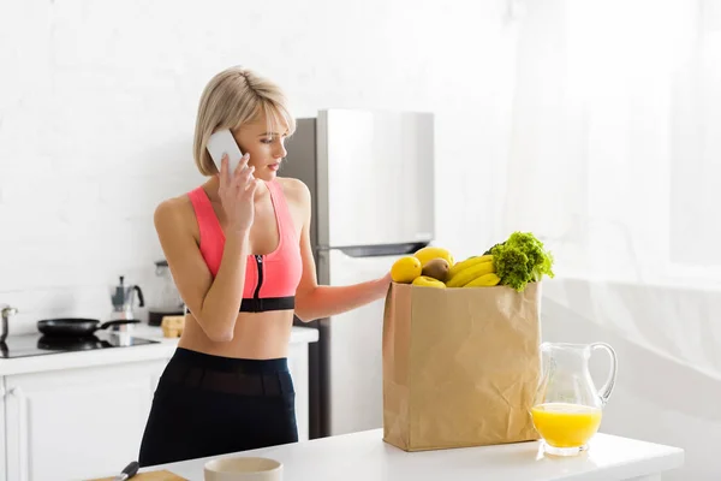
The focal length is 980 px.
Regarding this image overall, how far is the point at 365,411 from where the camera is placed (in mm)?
3832

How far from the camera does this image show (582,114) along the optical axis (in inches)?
163

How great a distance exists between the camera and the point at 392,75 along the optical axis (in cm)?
443

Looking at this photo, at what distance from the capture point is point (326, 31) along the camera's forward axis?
13.8 feet

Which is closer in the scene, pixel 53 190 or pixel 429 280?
pixel 429 280

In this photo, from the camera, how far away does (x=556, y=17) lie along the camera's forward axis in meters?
4.31

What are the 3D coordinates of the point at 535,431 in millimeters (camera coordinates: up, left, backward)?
(-361, -331, -1865)

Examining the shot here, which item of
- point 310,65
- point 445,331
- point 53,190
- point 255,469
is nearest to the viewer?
point 255,469

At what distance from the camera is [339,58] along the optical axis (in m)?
4.25

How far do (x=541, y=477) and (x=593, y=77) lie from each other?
9.15 feet

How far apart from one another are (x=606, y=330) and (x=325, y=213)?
1.25m

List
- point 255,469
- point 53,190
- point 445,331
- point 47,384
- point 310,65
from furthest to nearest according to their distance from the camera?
1. point 310,65
2. point 53,190
3. point 47,384
4. point 445,331
5. point 255,469

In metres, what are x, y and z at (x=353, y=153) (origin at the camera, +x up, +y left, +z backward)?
(0.33, 0.02, -3.71)

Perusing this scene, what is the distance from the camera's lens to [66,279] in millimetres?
3574

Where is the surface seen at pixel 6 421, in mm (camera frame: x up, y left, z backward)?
(-526, 1029, -2863)

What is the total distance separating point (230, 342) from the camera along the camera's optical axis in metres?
2.09

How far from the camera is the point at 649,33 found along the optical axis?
12.6ft

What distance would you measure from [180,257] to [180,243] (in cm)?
3

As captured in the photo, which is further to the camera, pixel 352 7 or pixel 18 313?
pixel 352 7

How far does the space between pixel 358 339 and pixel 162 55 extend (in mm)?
1316

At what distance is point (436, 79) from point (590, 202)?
979 millimetres

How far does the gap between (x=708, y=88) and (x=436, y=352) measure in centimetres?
229
